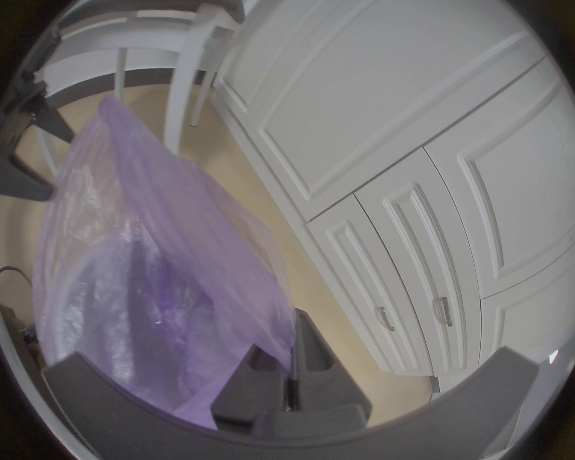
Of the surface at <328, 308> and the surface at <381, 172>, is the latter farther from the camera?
no

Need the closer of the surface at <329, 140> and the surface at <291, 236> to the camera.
That would be the surface at <329, 140>.

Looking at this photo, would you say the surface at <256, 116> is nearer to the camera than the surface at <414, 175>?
no

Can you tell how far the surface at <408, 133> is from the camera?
Close to 22.5 cm.

